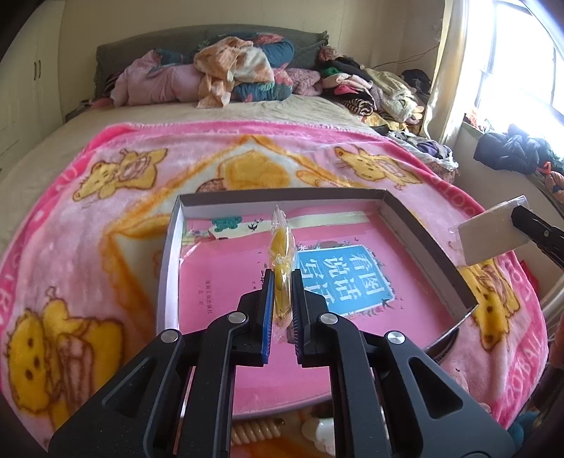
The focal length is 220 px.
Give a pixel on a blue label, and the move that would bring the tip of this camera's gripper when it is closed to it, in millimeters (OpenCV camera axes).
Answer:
[347, 278], offset (69, 22, 84)

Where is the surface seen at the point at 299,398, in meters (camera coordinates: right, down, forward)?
(0.013, 0.129, 0.122)

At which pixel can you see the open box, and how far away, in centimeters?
(428, 243), 23.6 centimeters

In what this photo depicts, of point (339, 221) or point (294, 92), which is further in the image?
point (294, 92)

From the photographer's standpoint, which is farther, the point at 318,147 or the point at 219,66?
the point at 219,66

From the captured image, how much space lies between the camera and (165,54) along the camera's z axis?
1.113 meters

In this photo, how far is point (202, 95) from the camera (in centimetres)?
85.0

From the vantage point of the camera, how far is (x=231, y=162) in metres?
0.389

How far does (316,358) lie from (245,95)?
1.115 m

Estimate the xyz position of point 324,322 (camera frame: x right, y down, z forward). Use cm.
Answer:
(1.6, 3.6, 7.3)

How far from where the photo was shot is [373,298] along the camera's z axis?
0.656 ft

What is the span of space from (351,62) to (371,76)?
8.60 inches

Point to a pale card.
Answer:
(490, 234)

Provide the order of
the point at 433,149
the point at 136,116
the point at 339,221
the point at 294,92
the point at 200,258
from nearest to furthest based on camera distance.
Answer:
the point at 200,258
the point at 339,221
the point at 136,116
the point at 433,149
the point at 294,92

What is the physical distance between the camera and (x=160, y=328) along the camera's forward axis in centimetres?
12.0

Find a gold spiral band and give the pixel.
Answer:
(256, 431)

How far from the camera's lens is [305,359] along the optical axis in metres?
0.063

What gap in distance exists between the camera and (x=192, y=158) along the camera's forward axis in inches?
15.06

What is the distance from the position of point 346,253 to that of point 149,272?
21.8 cm

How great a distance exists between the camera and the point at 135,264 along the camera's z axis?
193mm

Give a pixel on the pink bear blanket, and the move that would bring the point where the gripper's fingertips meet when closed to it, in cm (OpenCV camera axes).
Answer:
(106, 218), offset (-24.6, -4.2, 10.2)

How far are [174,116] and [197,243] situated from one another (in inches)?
28.30
